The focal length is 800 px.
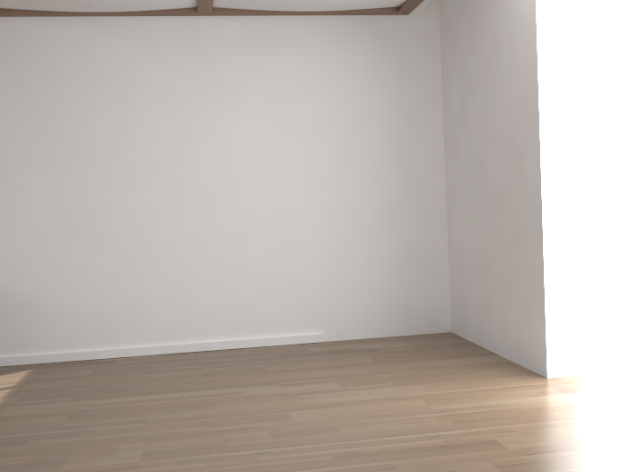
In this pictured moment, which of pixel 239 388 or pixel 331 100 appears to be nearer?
pixel 239 388

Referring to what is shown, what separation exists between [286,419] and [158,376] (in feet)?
4.70

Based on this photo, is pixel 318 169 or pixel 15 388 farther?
pixel 318 169

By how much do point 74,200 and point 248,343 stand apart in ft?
5.25

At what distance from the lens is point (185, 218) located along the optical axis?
5.77 meters

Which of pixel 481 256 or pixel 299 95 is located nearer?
pixel 481 256

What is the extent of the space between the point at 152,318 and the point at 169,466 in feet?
8.57

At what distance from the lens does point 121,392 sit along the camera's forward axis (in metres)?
4.60

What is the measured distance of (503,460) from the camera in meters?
3.07

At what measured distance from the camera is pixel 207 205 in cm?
578

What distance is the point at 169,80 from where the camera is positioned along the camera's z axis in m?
5.72

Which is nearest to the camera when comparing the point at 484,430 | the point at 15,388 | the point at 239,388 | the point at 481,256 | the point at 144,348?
the point at 484,430

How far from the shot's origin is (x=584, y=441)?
326 cm

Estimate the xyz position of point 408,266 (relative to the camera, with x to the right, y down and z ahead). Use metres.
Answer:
(0.72, 0.24, 6.02)

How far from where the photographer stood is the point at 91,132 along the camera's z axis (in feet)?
18.5

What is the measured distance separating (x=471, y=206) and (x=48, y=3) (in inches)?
120

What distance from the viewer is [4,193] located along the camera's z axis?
5.58 m

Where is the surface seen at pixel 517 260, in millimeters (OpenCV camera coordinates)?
(1219, 148, 4750)

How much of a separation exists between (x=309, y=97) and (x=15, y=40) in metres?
2.07

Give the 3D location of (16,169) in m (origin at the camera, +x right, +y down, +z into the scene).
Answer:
(-2.06, -0.46, 5.59)

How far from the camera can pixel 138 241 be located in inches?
225

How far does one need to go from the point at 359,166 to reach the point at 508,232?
1462mm

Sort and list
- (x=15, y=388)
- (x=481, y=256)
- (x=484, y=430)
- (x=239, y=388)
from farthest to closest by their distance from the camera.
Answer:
(x=481, y=256) > (x=15, y=388) > (x=239, y=388) > (x=484, y=430)
